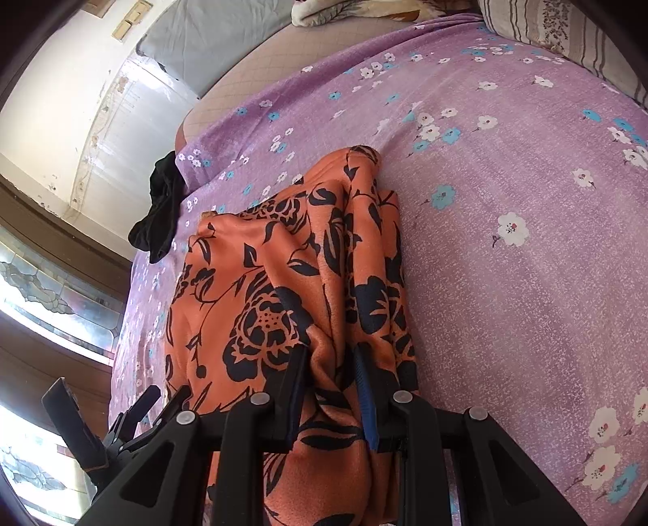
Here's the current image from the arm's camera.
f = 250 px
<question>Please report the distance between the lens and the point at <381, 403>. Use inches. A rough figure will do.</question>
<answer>I'd say 3 in.</answer>
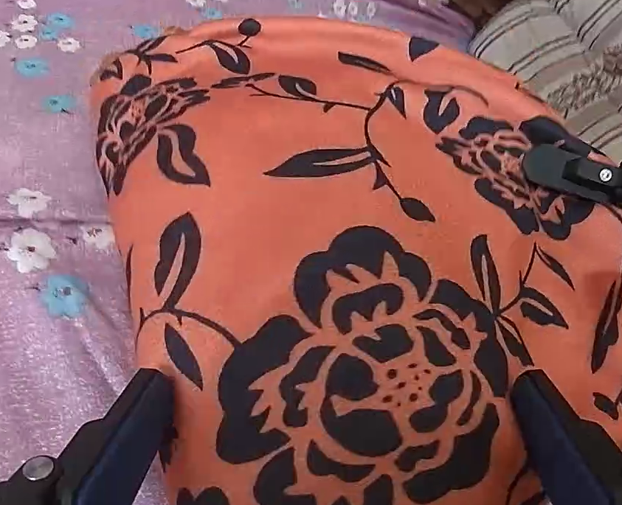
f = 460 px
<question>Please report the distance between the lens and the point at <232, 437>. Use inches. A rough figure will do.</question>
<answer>I'd say 4 in.</answer>
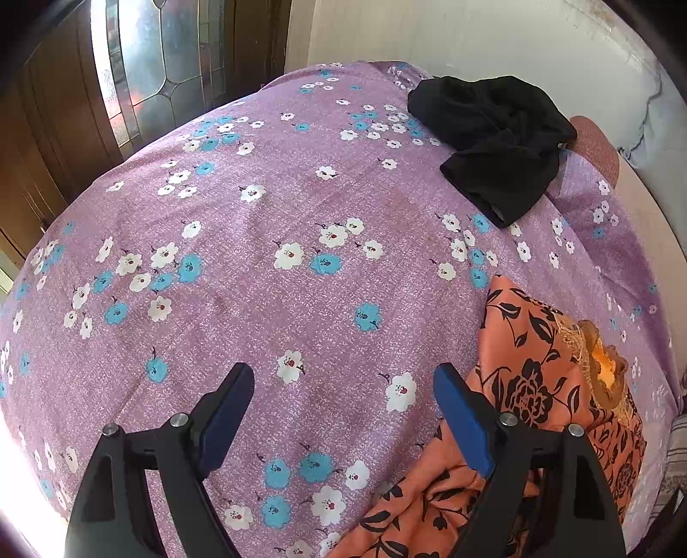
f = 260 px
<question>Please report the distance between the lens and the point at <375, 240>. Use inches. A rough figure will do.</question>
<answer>I'd say 9 in.</answer>
